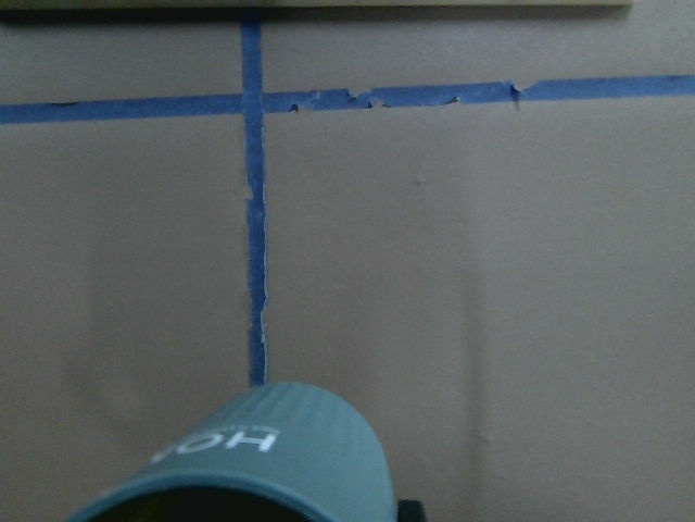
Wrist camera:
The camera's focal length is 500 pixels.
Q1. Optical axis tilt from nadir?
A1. 3°

